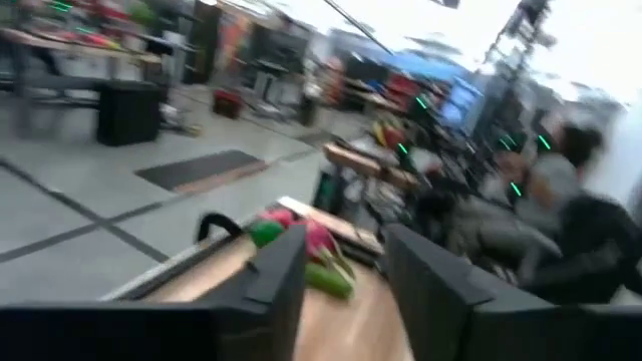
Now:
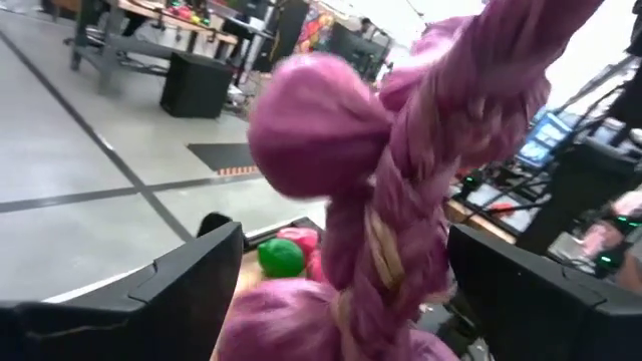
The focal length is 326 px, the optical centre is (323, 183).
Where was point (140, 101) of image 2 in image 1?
[73, 138]
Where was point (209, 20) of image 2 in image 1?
[125, 43]
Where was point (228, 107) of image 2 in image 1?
[164, 126]
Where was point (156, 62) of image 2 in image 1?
[80, 95]
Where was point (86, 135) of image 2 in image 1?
[25, 184]
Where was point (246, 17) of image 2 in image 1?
[161, 33]
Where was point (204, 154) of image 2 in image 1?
[154, 177]
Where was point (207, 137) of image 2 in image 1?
[152, 160]
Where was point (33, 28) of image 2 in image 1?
out of view
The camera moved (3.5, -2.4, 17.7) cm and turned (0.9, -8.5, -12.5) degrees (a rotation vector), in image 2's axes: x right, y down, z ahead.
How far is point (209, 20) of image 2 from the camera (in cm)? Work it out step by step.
In image 1: (125, 43)
Lens distortion: small
Without the rotation = (125, 43) rotated by (-0.9, 8.5, 12.5) degrees = (218, 26)
Disparity in x = 218 - 209 = 9 px, too small to triangulate
Estimated depth ≈ 345.0 cm
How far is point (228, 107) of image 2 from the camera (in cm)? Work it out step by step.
In image 1: (164, 126)
Lens distortion: small
Without the rotation = (164, 126) rotated by (-0.9, 8.5, 12.5) degrees = (235, 108)
Disparity in x = 235 - 228 = 7 px, too small to triangulate
Estimated depth ≈ 389.6 cm
